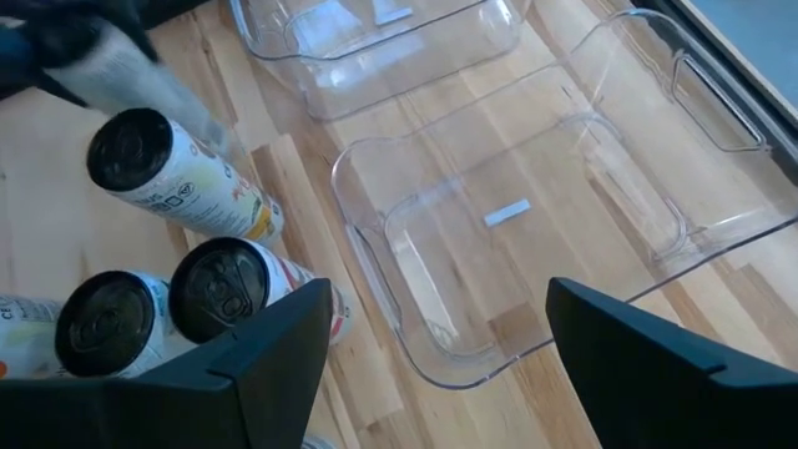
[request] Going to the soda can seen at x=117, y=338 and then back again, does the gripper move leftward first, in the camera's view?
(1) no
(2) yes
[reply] 2
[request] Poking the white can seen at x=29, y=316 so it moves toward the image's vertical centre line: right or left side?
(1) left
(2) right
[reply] 1
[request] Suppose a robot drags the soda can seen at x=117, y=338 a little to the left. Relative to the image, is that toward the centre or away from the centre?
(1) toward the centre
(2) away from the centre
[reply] 2
